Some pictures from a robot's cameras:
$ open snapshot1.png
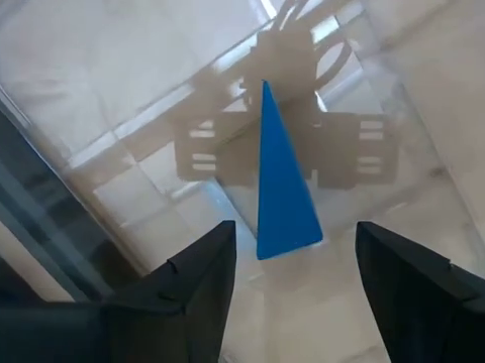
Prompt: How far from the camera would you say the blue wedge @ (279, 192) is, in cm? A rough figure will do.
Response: The camera is 11 centimeters from the blue wedge @ (279, 192).

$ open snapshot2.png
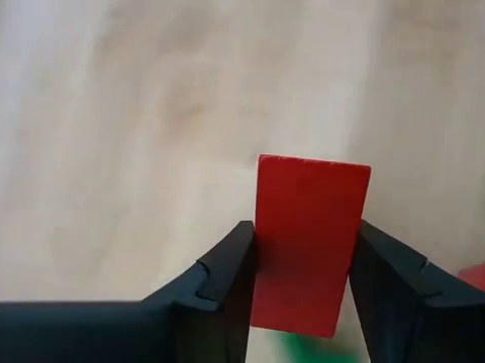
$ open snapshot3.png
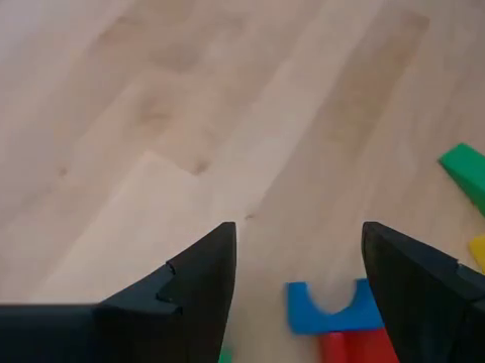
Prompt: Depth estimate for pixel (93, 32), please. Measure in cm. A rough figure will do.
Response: It's roughly 28 centimeters from the lens.

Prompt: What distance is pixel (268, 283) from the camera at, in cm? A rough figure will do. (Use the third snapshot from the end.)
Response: Close to 16 centimeters.

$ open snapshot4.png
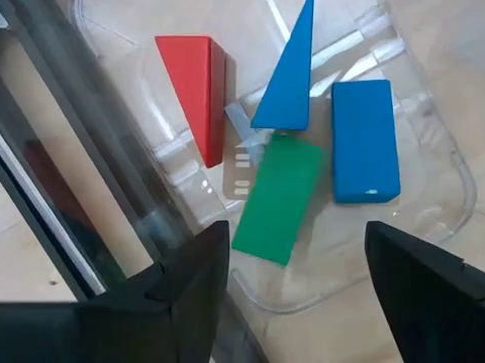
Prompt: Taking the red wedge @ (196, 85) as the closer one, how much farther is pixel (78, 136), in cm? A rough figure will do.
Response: Roughly 3 centimeters.

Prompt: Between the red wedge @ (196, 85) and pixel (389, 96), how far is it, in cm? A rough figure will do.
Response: Around 9 centimeters.

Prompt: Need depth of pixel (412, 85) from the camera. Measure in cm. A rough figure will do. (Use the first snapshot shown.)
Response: Pixel (412, 85) sits about 13 centimeters away.

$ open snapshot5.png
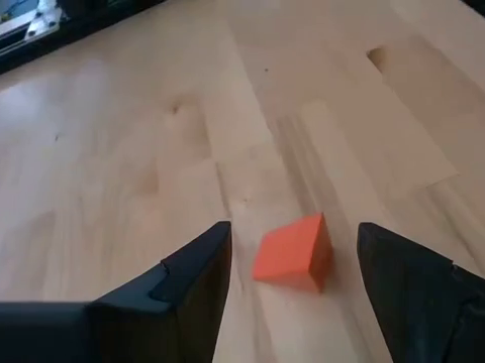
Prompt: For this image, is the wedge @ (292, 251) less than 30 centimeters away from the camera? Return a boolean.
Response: True

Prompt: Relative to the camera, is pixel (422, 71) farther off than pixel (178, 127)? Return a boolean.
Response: False

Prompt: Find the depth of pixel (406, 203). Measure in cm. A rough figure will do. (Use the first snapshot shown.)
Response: I'd estimate 14 centimeters.

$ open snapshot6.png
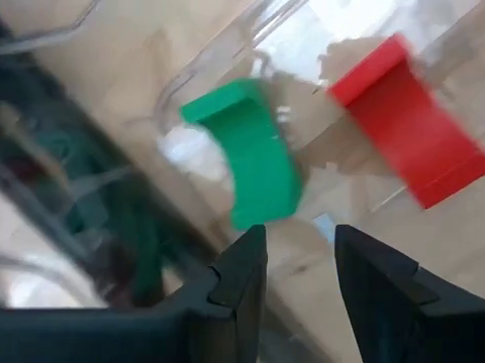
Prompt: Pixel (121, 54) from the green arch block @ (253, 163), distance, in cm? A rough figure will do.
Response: About 9 centimeters.

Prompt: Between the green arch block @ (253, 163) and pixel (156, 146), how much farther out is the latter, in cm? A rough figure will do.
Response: The gap is 4 centimeters.

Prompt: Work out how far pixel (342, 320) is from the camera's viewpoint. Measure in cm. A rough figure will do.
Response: It's roughly 19 centimeters from the lens.

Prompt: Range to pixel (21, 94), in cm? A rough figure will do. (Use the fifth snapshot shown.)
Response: The camera is 42 centimeters from pixel (21, 94).

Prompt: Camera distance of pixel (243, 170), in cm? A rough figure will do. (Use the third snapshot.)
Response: I'd estimate 25 centimeters.

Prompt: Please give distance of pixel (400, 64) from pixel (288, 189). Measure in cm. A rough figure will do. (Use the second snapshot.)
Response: Best guess: 14 centimeters.

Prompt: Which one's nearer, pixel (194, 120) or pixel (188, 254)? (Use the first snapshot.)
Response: The nearer one is pixel (188, 254).

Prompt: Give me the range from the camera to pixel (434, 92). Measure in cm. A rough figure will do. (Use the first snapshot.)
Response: 13 centimeters.

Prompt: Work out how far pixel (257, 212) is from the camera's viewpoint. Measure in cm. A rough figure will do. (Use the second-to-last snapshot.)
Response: The camera is 21 centimeters from pixel (257, 212).

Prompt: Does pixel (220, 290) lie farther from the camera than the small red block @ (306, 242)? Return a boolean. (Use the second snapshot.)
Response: False

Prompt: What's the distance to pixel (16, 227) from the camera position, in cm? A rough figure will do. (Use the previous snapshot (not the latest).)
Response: About 29 centimeters.

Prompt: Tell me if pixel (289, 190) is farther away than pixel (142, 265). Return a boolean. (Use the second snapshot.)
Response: False

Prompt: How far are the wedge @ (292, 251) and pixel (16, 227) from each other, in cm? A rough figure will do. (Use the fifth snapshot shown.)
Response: Best guess: 25 centimeters.

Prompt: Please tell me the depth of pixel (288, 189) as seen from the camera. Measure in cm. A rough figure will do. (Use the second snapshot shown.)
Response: Estimated at 9 centimeters.

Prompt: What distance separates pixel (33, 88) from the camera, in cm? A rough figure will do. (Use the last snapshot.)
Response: It's about 18 centimeters away.

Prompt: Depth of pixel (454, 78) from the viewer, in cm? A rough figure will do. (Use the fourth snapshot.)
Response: 16 centimeters or so.

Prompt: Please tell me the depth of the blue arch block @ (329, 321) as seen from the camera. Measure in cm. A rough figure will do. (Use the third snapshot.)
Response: Depth: 19 centimeters.

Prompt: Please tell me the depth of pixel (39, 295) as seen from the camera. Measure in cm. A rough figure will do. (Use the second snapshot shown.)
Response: Roughly 23 centimeters.

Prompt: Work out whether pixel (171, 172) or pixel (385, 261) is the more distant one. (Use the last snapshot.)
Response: Pixel (171, 172), it's more distant.

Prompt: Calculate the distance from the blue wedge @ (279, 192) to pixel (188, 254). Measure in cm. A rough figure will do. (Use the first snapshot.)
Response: About 4 centimeters, straight-line.

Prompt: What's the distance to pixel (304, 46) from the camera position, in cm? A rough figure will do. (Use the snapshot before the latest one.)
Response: Depth: 29 centimeters.

